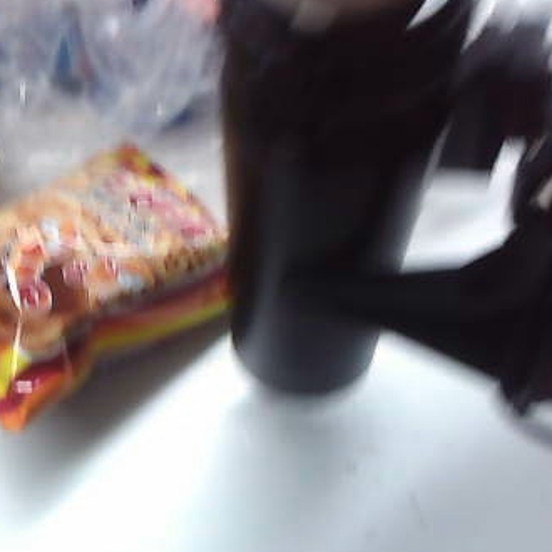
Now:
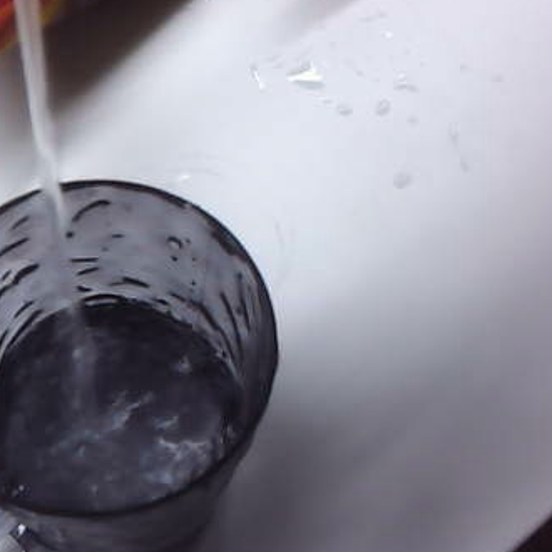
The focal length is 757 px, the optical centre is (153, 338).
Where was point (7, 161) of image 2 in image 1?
[28, 496]
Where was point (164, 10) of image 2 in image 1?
[168, 374]
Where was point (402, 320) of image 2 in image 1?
out of view
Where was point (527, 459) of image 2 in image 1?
out of view
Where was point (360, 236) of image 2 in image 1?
out of view
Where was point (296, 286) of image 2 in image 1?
out of view
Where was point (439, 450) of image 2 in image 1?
out of view
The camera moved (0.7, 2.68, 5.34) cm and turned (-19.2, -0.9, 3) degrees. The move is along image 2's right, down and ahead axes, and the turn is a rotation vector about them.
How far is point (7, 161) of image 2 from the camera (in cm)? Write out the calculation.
In image 1: (28, 496)
Lens distortion: small
Corrected for the turn = (28, 496) rotated by (19.2, 0.9, -3) degrees = (44, 246)
Parallax in y = 246 - 161 = 85 px
Pixels from centre = 246 - 338 = -92 px
Depth = (focal length * move down - pixels from centre * move ahead) / parallax = (757 * 2.68 - (-92) * 5.34) / 85 = (2028.76 - (-491.28)) / 85 = 2520.04 / 85 = 29.6 cm
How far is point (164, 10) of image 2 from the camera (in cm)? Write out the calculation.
In image 1: (168, 374)
Lens distortion: small
Corrected for the turn = (168, 374) rotated by (19.2, 0.9, -3) degrees = (176, 113)
Parallax in y = 113 - 10 = 103 px
Pixels from centre = 113 - 338 = -225 px
Depth = (focal length * move down - pixels from centre * move ahead) / parallax = (757 * 2.68 - (-225) * 5.34) / 103 = (2028.76 - (-1201.5)) / 103 = 3230.26 / 103 = 31.4 cm
